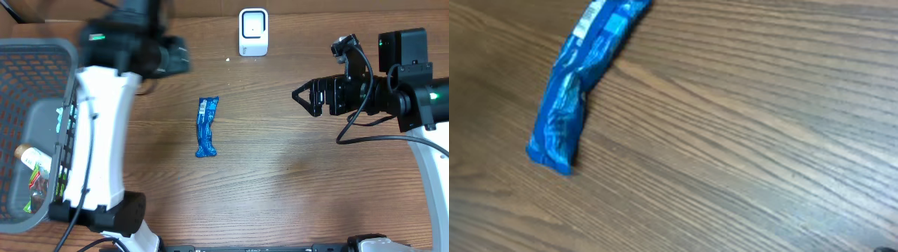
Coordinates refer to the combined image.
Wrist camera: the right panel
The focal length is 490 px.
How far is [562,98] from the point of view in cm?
43.8

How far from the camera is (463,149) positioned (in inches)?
20.59

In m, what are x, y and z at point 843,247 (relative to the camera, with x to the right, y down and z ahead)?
(0.120, 0.086, 0.367)

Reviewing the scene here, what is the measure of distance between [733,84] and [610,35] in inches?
4.75

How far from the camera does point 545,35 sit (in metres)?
0.504

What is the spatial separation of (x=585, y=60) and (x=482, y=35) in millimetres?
177

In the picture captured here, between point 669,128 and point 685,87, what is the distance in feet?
0.127

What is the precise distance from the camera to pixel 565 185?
1.523ft

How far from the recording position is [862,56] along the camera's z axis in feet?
1.251

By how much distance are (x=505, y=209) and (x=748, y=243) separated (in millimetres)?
248

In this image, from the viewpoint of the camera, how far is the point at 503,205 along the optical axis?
1.607 ft

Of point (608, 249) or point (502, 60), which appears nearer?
point (608, 249)

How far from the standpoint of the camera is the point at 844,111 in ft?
1.248

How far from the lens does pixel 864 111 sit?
0.375 metres

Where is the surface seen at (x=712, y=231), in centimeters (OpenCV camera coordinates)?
(3.0, 8.5, 40.4)

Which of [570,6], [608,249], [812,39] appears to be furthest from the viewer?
[570,6]

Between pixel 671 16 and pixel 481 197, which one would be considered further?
pixel 481 197
